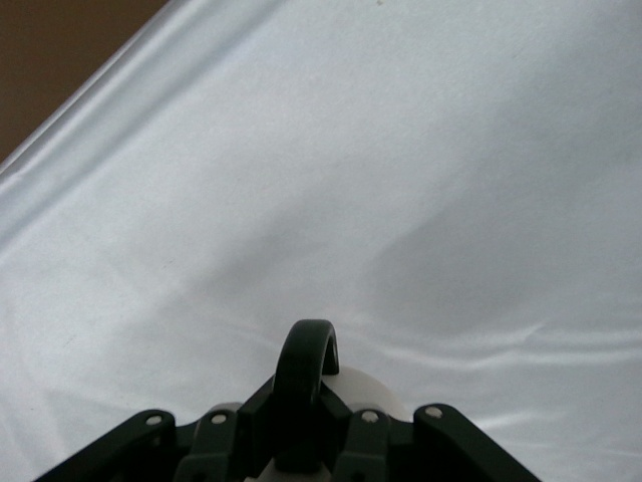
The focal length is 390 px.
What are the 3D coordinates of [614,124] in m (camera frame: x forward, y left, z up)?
(0.237, -0.179, 0.073)

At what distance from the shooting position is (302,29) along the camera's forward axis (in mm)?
238

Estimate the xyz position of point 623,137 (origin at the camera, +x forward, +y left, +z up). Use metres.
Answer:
(0.238, -0.186, 0.065)

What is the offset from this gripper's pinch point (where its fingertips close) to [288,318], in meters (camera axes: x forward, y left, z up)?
(0.152, 0.018, -0.002)

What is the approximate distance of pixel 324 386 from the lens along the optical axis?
144mm

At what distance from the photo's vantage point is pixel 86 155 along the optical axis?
0.28 m

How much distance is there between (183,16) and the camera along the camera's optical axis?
243 millimetres

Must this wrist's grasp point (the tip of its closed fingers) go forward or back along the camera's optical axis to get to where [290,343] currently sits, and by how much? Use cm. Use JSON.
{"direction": "back", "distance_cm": 2.7}

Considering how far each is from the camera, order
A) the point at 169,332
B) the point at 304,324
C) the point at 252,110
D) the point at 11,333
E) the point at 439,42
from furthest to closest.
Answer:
the point at 11,333
the point at 169,332
the point at 252,110
the point at 439,42
the point at 304,324

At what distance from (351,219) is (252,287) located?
9.8cm

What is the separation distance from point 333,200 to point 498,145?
0.11m

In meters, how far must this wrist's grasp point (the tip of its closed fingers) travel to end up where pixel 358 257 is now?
0.14

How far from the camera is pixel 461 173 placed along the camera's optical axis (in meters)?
0.26

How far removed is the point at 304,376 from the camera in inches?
4.96

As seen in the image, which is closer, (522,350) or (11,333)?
(522,350)

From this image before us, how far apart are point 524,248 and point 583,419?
0.17 metres

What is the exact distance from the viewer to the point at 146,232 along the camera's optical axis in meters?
0.30

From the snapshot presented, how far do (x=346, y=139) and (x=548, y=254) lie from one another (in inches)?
6.40

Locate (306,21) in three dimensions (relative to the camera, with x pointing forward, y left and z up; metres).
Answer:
(0.236, 0.010, 0.135)

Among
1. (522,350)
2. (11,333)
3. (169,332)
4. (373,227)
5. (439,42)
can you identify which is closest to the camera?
(439,42)

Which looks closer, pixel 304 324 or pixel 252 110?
pixel 304 324

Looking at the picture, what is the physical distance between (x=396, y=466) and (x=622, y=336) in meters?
0.28

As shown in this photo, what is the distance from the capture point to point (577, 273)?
0.27m

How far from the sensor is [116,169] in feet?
0.94

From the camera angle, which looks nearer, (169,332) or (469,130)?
(469,130)

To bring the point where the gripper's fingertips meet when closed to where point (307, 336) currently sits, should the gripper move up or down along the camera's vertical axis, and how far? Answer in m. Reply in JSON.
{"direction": "up", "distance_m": 0.026}

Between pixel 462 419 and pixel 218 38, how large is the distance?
25.0cm
